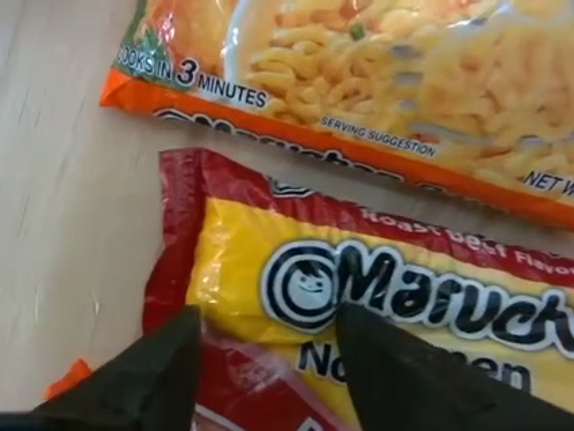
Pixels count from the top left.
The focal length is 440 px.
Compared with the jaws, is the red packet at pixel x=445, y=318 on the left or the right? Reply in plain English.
The red packet at pixel x=445, y=318 lies to the gripper's right.
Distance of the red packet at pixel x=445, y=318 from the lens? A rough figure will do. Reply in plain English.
The red packet at pixel x=445, y=318 is at a depth of 96 millimetres.
